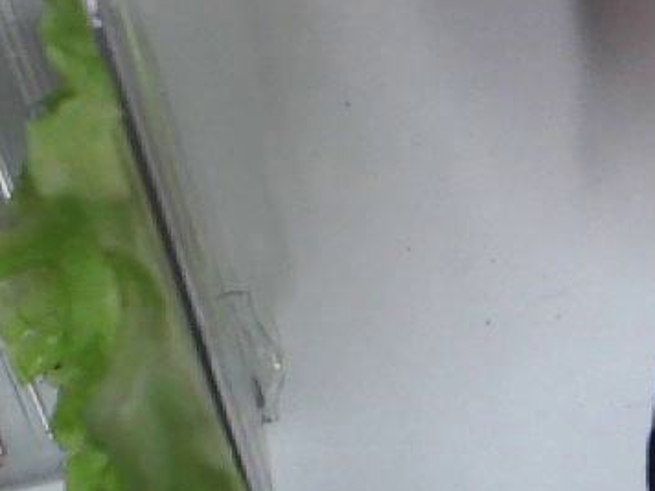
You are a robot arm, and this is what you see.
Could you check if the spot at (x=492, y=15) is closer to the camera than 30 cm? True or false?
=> true
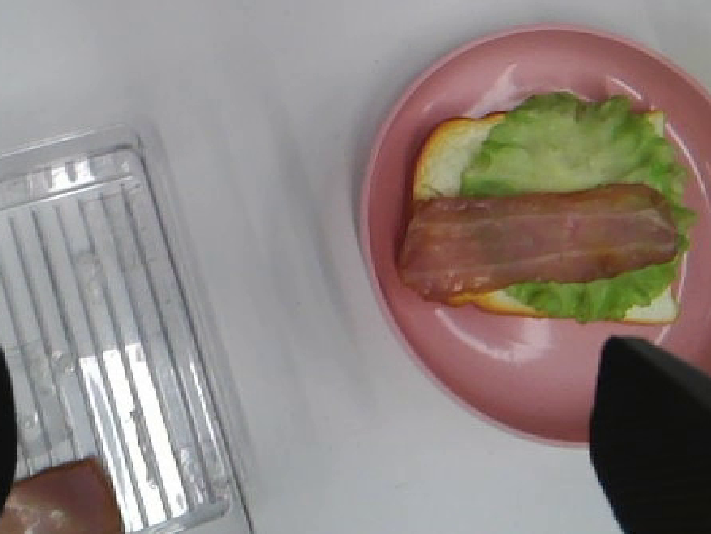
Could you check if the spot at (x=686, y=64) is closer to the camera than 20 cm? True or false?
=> false
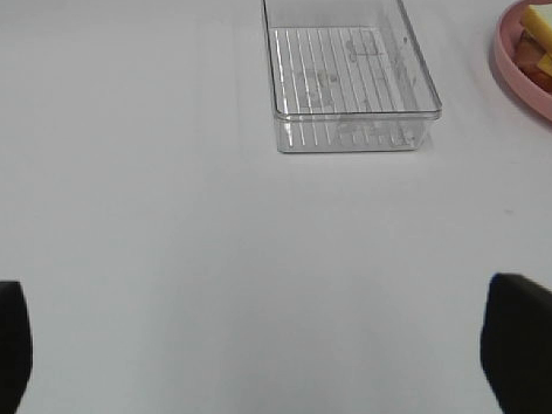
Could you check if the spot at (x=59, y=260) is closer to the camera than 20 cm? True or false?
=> false
